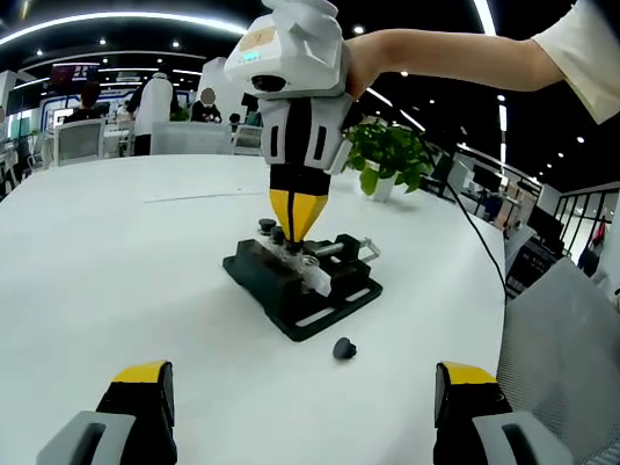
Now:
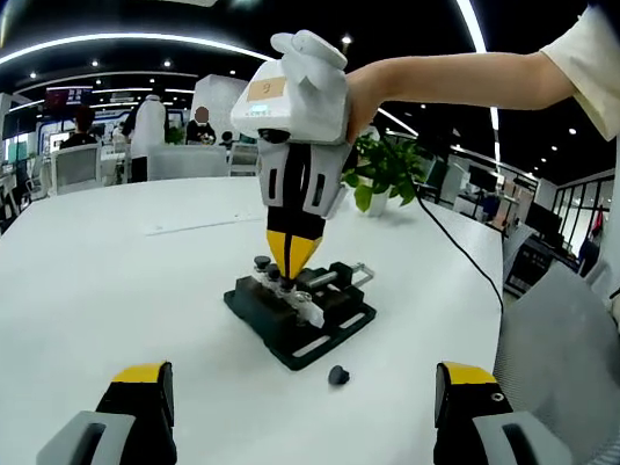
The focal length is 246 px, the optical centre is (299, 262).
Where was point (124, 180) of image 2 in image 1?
[126, 156]
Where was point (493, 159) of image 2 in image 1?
[498, 160]
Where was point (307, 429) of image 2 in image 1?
[310, 406]
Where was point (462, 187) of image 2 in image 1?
[466, 185]
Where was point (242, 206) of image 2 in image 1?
[245, 181]
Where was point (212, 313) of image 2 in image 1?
[211, 280]
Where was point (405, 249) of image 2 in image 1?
[409, 234]
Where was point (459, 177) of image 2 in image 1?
[463, 176]
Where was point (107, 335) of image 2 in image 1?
[96, 297]
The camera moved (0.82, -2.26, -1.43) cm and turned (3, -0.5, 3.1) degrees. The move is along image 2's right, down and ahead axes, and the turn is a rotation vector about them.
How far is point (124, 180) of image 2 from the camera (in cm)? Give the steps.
Same point in image 1: (126, 156)
Lens distortion: too large to triangulate
Estimated depth: about 177.6 cm
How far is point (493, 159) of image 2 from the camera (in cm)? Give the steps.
Same point in image 1: (498, 160)
Lens distortion: too large to triangulate
Estimated depth: about 389.5 cm
